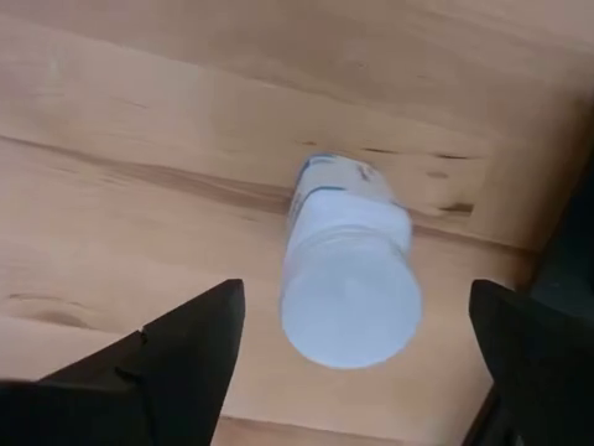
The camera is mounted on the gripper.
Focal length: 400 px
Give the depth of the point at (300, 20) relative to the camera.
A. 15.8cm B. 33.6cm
A.
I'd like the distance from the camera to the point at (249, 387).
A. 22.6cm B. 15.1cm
A.
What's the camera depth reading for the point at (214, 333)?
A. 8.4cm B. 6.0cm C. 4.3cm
A.
